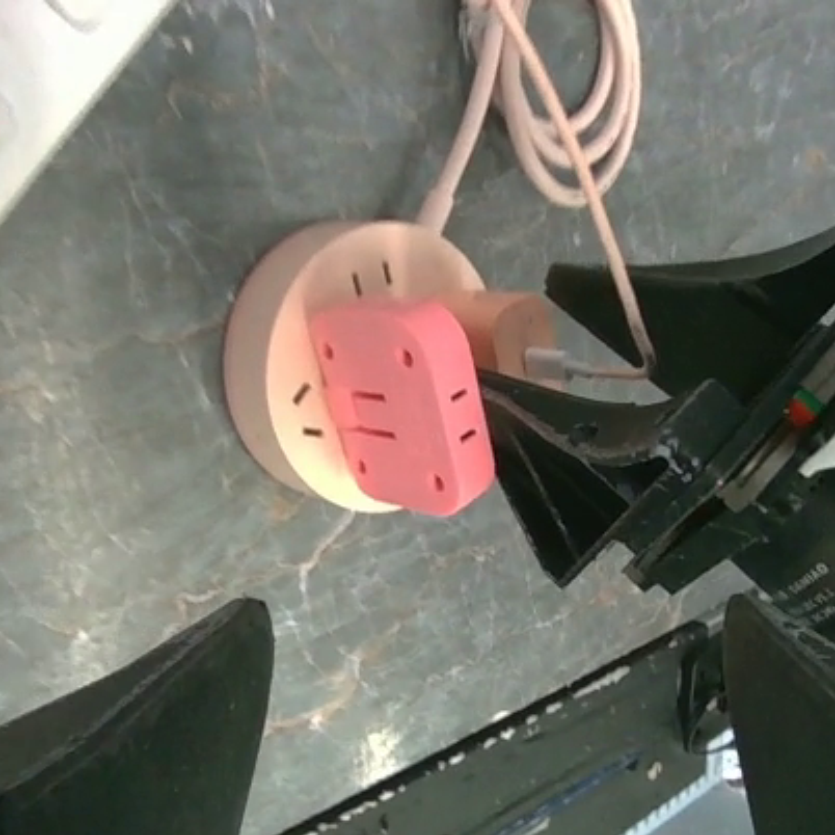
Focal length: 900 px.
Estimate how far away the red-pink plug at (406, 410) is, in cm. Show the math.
True span ≈ 6.6 cm
Edges: (380, 299), (431, 513)
Span in pixels = √((431 - 380)² + (513 - 299)²) = 220 px
Depth = focal length · true span / span in pixels = 900 · 6.6 / 220 = 27.0 cm
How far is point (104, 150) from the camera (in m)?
0.26
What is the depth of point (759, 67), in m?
0.47
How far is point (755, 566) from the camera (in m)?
0.24
